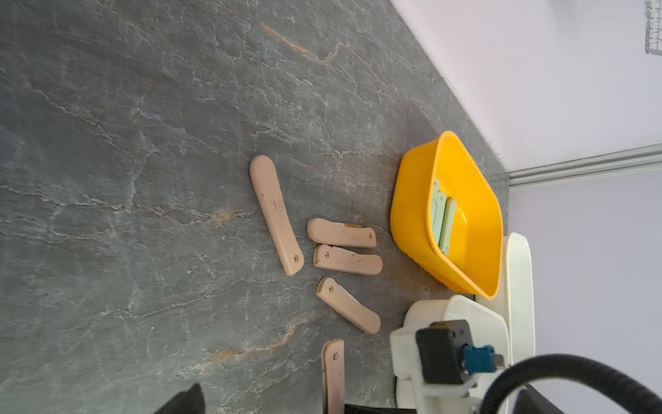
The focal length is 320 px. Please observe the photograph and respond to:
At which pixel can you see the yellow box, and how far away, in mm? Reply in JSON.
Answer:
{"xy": [425, 249], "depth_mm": 368}

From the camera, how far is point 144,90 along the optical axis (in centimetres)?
22.7

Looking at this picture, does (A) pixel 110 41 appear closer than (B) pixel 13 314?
No

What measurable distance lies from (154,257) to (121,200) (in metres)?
0.039

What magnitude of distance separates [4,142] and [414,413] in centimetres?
29.0

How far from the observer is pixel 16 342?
16.8 centimetres

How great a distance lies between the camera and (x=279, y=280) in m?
0.282

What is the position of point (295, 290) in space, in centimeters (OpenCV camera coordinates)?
(-3.2, 7.3, 29.3)

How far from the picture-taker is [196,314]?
0.231m

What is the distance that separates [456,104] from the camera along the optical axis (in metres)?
0.599

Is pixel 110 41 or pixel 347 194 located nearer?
pixel 110 41

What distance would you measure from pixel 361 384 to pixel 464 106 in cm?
54.3

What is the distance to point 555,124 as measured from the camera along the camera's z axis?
0.666 meters

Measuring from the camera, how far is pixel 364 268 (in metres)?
0.348

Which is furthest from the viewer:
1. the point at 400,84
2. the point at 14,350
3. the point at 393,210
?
the point at 400,84

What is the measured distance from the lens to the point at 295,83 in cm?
32.4

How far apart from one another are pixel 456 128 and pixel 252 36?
42.7 centimetres

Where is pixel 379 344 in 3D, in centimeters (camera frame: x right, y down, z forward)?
(5.9, 15.5, 36.9)
